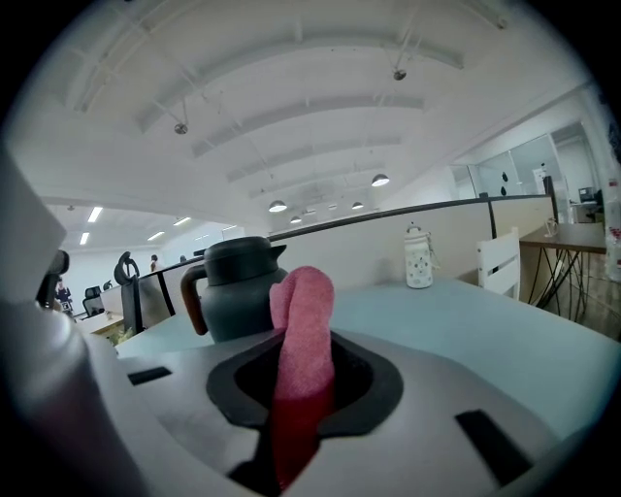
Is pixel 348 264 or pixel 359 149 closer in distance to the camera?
pixel 348 264

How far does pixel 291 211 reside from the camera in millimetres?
6476

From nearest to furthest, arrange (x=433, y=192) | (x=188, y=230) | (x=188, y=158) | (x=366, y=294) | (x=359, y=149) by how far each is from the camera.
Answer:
(x=366, y=294) → (x=188, y=158) → (x=433, y=192) → (x=359, y=149) → (x=188, y=230)

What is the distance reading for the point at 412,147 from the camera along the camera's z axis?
123.05 inches

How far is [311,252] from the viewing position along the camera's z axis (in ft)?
1.69

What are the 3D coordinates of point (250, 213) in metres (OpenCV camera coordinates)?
(-2.227, -1.504, 5.128)

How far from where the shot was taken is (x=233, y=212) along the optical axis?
4097 millimetres

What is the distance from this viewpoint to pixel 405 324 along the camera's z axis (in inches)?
9.78

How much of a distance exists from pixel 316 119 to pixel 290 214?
4.24 meters

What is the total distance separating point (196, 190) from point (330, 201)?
16.911ft

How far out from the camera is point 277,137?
2.92 metres

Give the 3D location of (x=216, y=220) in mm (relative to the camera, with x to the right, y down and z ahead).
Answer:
(-2560, -889, 3549)

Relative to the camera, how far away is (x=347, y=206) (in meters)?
6.33

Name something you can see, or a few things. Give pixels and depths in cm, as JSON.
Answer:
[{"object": "cloth", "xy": [303, 326], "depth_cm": 7.3}, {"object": "kettle", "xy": [239, 290], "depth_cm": 14.2}]

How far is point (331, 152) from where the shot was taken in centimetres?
366.0

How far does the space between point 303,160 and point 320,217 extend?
288.0 cm

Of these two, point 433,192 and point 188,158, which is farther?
point 433,192

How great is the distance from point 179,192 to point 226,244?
136.39 inches
